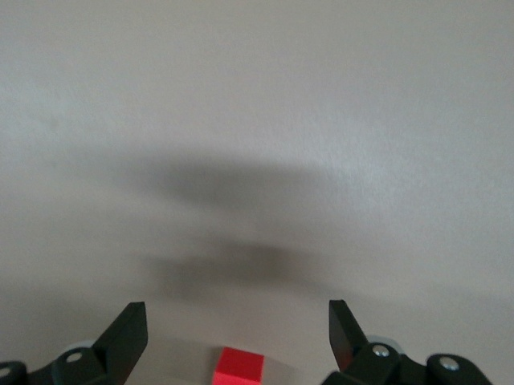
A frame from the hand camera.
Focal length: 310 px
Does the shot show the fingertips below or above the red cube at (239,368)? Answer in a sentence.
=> In the shot, the fingertips are above the red cube at (239,368).
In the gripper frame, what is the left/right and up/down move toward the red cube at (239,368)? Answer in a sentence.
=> The alignment correction needed for the red cube at (239,368) in the gripper's frame is 0.4 cm to the left and 8.6 cm down.
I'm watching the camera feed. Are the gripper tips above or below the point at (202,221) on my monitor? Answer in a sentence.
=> The gripper tips appear below the point at (202,221) in the camera image.
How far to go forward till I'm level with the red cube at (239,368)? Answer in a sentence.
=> Depth-wise, along the approach, the red cube at (239,368) lies in front of the fingers by 6.8 cm.
